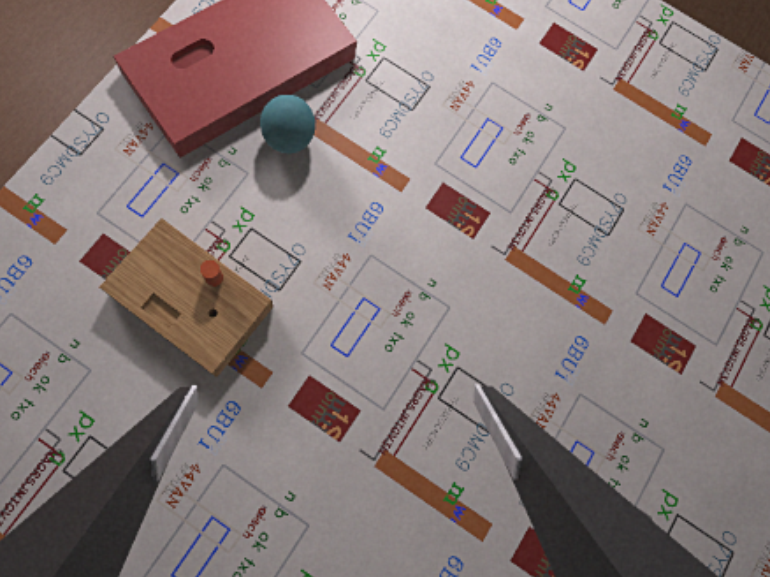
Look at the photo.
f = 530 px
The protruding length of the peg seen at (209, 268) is 2.0 cm.
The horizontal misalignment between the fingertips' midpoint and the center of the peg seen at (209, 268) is 12.4 cm.
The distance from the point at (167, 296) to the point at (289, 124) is 15.4 cm.
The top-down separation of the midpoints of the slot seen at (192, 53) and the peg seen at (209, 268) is 18.6 cm.
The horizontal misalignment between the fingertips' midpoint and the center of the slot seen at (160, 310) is 13.3 cm.
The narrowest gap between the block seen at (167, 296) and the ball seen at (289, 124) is 9.6 cm.
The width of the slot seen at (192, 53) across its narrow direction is 1.7 cm.
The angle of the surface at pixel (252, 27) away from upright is 90 degrees.
